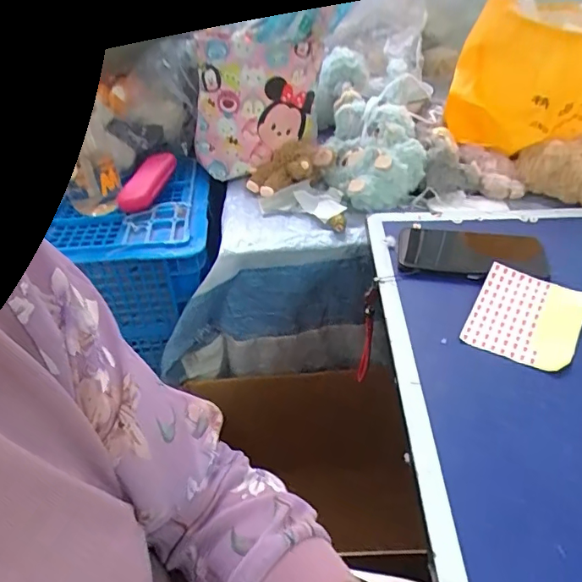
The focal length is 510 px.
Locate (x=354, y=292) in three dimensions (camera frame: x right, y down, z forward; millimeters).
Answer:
(88, 2, 700)

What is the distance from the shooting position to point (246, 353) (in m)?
0.781

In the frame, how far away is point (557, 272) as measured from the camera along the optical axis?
554mm

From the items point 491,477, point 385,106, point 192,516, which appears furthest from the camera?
point 385,106

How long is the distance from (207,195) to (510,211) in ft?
1.411

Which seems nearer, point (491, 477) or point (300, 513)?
point (300, 513)

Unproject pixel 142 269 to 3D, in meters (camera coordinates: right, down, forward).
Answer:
(-0.200, -0.029, 0.682)

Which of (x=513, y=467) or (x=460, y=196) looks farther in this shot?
(x=460, y=196)

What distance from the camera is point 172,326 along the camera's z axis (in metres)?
0.729

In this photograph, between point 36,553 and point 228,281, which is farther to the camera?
point 228,281

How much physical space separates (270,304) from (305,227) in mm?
120

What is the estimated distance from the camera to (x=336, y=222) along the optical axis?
0.676 metres

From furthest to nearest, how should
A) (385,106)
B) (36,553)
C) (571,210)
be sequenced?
1. (385,106)
2. (571,210)
3. (36,553)

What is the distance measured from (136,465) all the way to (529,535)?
274mm

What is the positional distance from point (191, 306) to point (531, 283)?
43.4 centimetres

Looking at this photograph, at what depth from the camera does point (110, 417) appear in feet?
0.910

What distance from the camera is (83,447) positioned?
0.848 ft

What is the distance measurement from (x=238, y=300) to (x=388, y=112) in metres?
0.352

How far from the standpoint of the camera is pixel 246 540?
326 mm

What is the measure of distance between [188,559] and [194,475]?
0.062m

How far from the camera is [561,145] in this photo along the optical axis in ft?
2.248

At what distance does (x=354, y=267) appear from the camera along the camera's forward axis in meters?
0.678

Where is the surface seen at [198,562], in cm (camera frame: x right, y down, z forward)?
(-6.2, 18.2, 33.9)
